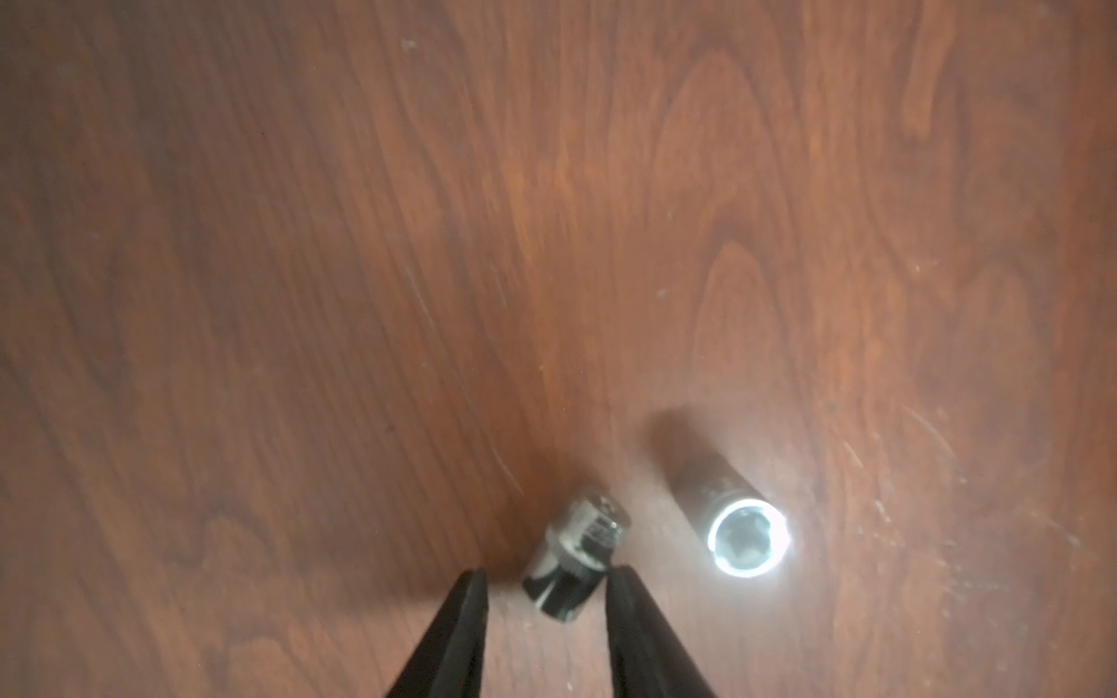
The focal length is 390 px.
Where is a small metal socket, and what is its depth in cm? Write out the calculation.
Location: (568, 568)
Endpoints: (544, 539), (607, 570)
Size in pixels = √((607 − 544)² + (570 − 539)²) = 70 px
Actual size ≈ 1.6 cm
Distance from the camera = focal length × actual size / size in pixels = 390 × 1.6 / 70 = 8.9 cm
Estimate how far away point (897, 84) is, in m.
0.086
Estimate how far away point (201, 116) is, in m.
0.083
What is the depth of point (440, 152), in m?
0.085
